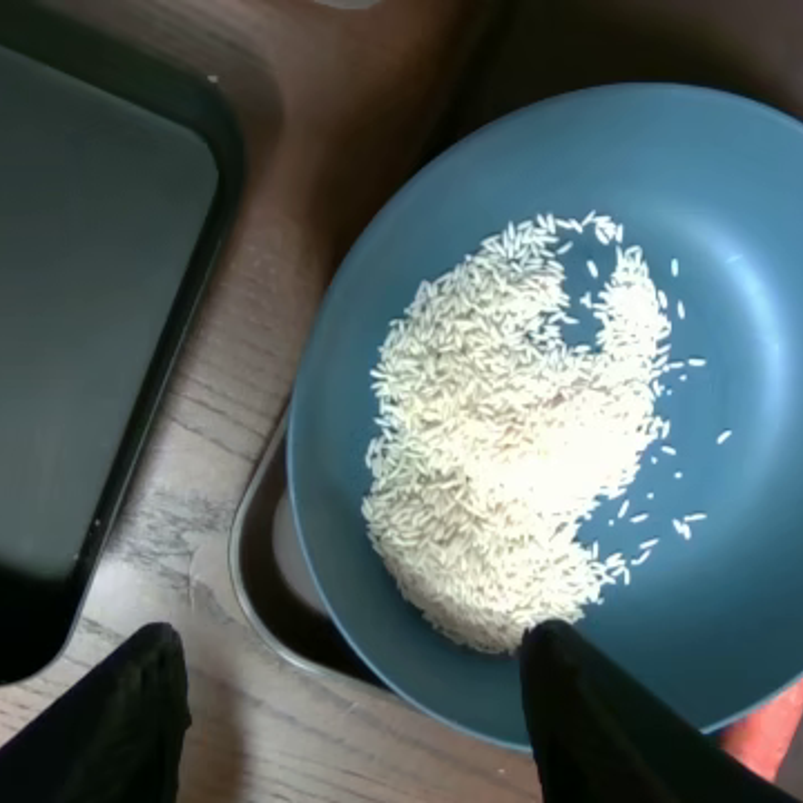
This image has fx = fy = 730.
If air were blown at the light-blue bowl at (739,199) from the outside inward toward the photo's middle, which way would the light-blue bowl at (739,199) be pushed, left or right?
Answer:
left
If every pixel's x were replaced by width minus x, which side would the light-blue bowl at (739,199) land on, right or left?
Answer:
left
